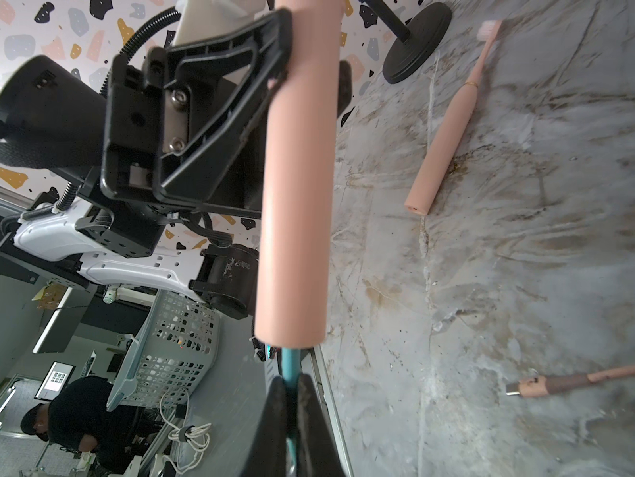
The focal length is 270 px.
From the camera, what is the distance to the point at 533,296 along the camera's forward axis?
191 millimetres

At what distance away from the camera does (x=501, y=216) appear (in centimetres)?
22.8

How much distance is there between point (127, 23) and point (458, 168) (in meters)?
0.606

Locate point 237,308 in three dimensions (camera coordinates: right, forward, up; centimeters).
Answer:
(-11.3, 36.5, -9.1)

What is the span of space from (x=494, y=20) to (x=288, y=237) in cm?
39.3

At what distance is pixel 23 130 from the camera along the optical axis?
0.459 ft

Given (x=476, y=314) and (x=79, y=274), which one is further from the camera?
(x=79, y=274)

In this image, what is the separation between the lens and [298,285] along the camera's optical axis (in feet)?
0.279

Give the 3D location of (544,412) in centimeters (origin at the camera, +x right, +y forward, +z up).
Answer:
(12.7, 16.5, -9.2)

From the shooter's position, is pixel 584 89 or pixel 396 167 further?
pixel 396 167

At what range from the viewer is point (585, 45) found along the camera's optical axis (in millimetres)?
231

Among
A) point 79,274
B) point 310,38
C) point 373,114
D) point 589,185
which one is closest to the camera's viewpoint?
point 310,38

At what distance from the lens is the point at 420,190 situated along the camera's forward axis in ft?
0.925

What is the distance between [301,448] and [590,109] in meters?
0.278

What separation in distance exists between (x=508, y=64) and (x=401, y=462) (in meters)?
0.351

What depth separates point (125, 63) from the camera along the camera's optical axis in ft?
0.395

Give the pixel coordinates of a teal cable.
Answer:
(291, 367)

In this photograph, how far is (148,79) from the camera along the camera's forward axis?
11.7 centimetres
